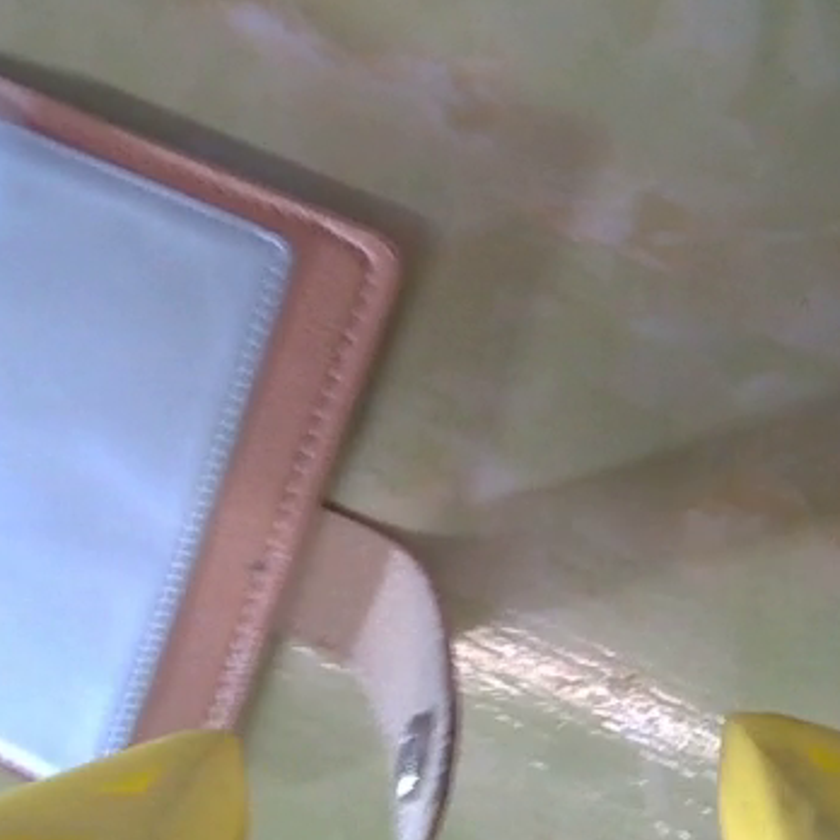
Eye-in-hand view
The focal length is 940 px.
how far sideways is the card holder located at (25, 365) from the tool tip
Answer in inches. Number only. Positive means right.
-2.7
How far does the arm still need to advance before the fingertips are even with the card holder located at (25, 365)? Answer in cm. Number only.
6.4
